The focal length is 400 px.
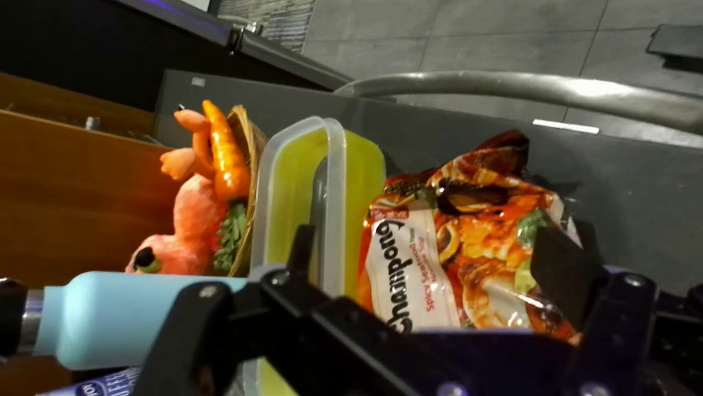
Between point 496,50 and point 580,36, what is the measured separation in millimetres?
254

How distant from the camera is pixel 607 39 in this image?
1.06 m

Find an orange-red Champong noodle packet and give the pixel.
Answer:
(411, 263)

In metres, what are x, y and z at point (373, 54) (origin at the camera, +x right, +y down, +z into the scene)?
(0.092, -0.624, 1.754)

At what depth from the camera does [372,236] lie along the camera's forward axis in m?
0.25

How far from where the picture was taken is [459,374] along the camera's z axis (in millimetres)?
73

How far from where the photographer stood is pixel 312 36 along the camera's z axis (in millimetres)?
2165

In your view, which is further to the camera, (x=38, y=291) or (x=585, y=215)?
(x=38, y=291)

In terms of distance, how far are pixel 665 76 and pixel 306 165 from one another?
99.3 cm

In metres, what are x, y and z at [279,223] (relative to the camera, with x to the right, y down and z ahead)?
(-0.067, 0.023, 0.372)

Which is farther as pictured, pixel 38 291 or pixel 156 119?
pixel 156 119

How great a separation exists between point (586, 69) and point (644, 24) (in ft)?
0.50

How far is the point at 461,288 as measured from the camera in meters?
0.20

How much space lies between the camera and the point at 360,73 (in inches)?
70.58

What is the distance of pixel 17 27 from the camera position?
0.86 m

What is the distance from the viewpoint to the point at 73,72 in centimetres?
92.9

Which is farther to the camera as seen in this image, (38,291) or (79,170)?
(79,170)

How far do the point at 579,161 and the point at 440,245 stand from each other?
9.5 centimetres
